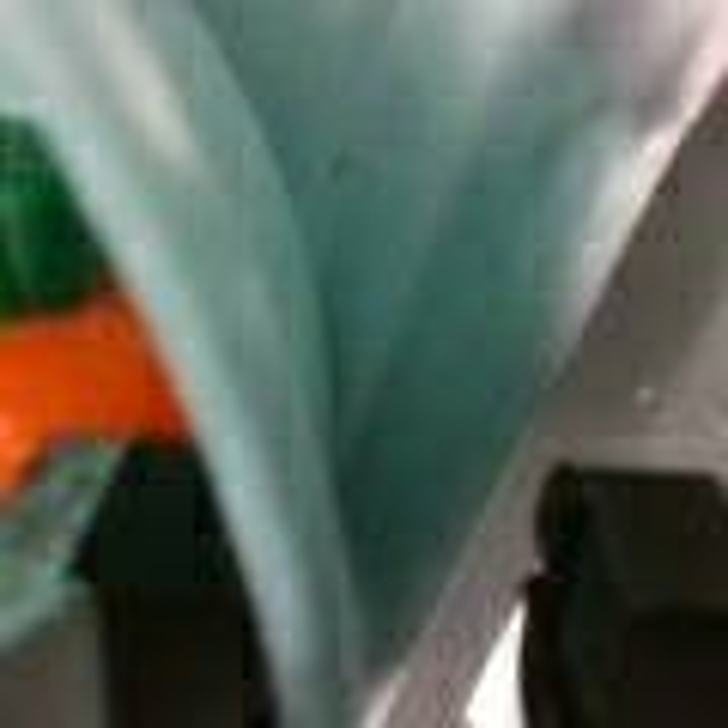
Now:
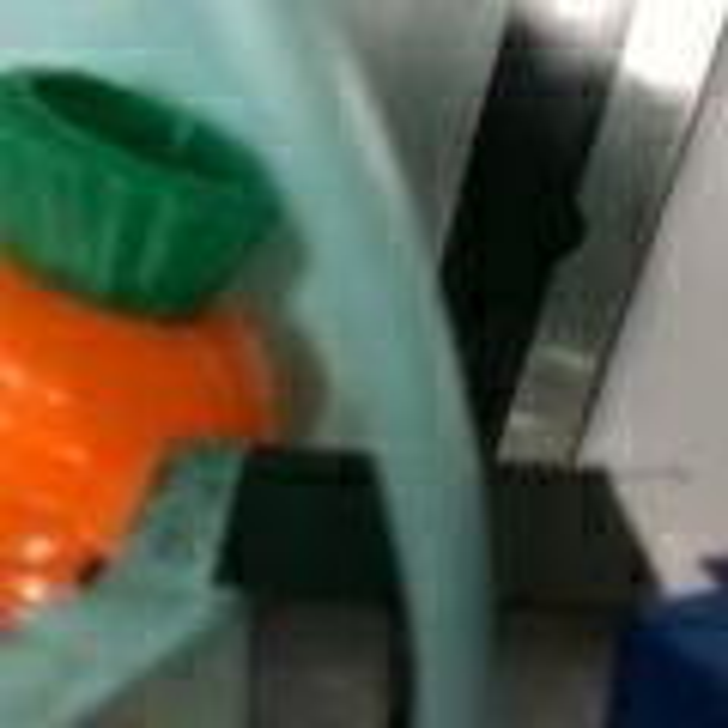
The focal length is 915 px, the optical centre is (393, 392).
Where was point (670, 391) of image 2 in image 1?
out of view
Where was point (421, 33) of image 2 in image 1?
out of view
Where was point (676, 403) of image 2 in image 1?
out of view
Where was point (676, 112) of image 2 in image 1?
out of view
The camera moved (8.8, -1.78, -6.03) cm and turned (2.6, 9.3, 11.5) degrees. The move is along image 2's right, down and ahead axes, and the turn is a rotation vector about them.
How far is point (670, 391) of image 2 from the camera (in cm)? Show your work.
Match in image 1: out of view, so can't triangulate
Estimated depth ≈ 18.5 cm
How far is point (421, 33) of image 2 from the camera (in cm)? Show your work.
Match in image 1: out of view, so can't triangulate
Estimated depth ≈ 16.3 cm
